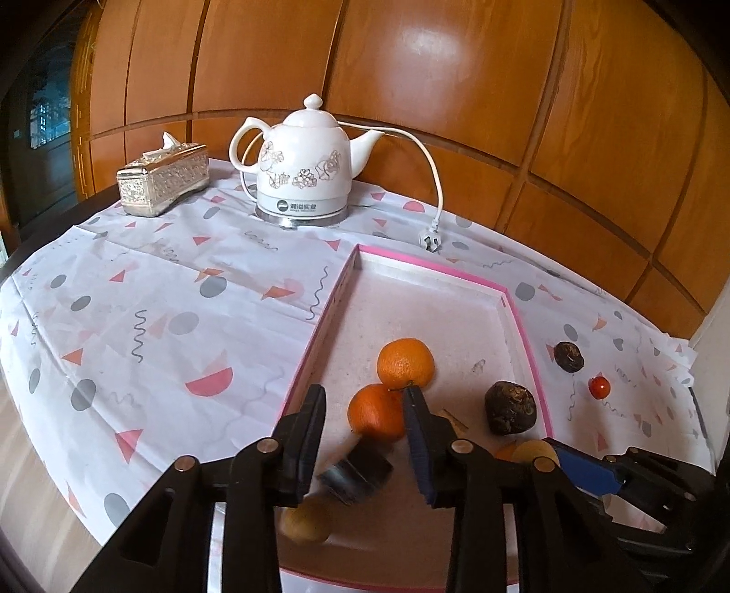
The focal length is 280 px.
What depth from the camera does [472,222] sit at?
44.3 cm

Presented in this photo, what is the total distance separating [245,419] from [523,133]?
54.6cm

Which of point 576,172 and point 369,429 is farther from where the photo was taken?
point 576,172

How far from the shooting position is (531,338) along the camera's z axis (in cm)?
29.5

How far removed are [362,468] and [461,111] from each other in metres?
0.508

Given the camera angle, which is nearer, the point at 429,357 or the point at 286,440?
the point at 286,440

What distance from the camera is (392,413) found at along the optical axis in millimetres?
152

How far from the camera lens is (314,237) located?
0.348 m

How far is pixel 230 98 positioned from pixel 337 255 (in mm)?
496

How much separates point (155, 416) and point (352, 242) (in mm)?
290

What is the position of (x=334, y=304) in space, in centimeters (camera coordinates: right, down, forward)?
(-2.5, -1.1, 24.6)

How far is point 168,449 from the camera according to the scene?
0.437 feet

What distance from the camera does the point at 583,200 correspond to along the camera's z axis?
0.367 m

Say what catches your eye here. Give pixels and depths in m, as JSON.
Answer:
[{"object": "silver tissue box", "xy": [164, 178], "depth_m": 0.348}, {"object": "white kettle", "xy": [304, 160], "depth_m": 0.321}, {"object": "round tan fruit", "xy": [536, 452], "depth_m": 0.106}, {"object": "dark brown round fruit", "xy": [510, 406], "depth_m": 0.180}, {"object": "pink-rimmed tray", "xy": [320, 319], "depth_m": 0.204}]

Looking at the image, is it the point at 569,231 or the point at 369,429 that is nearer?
the point at 369,429

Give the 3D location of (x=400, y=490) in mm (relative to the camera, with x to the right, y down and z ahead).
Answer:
(23, 105, 148)

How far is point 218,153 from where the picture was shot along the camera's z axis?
0.521 metres

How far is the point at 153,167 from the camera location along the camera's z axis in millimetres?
317
